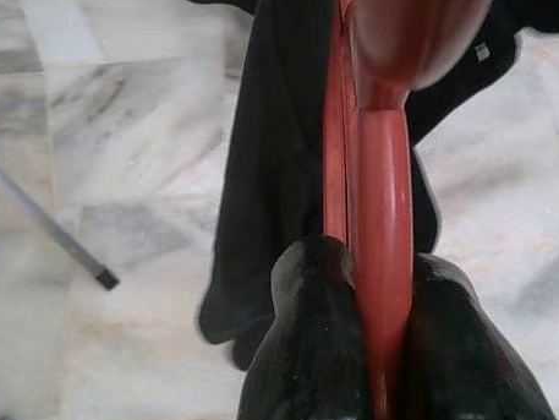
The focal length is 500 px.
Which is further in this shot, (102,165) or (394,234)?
(102,165)

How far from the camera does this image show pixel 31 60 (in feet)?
3.352

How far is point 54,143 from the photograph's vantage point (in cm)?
93.5

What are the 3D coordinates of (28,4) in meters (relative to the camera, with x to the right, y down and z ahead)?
(-0.528, -0.435, 1.091)

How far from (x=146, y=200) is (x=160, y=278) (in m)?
0.147

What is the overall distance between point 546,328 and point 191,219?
1.994 ft

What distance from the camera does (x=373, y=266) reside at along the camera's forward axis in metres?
0.071

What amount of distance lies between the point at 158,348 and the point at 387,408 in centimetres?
74.9

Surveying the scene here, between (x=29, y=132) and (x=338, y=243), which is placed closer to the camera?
(x=338, y=243)

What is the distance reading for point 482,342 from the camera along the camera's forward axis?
6.1 centimetres

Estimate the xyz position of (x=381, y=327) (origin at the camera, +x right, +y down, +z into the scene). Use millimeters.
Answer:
(15, 17, 69)

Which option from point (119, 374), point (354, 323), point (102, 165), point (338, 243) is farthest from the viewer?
point (102, 165)

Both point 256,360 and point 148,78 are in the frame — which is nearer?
point 256,360

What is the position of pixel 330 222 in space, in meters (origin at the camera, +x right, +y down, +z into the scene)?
(0.014, 0.003, 0.129)

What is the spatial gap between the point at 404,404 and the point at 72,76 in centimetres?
106.2

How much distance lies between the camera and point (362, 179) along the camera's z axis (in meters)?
0.074

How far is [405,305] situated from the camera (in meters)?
0.070

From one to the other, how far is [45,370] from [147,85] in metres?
0.538

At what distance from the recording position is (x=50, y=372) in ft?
2.497

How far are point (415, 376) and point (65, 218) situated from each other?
35.14 inches

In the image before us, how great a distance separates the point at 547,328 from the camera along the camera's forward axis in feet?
2.453

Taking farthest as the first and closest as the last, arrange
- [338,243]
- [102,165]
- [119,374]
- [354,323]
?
1. [102,165]
2. [119,374]
3. [338,243]
4. [354,323]

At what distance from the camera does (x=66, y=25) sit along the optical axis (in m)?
1.061
